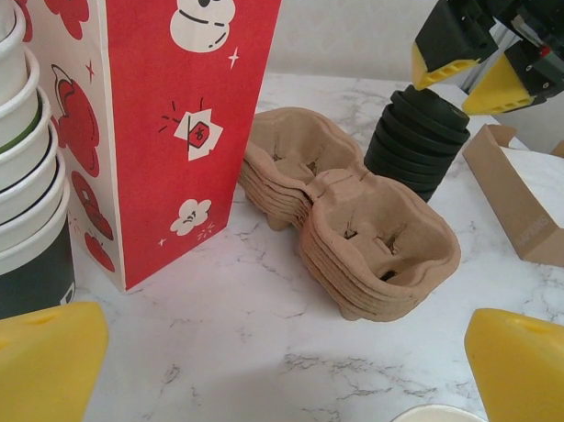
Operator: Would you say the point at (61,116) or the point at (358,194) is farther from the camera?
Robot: The point at (358,194)
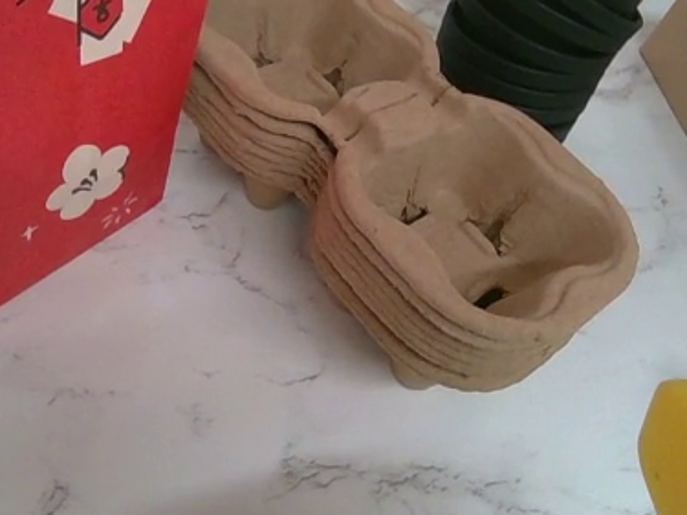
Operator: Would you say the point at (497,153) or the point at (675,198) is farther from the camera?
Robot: The point at (675,198)
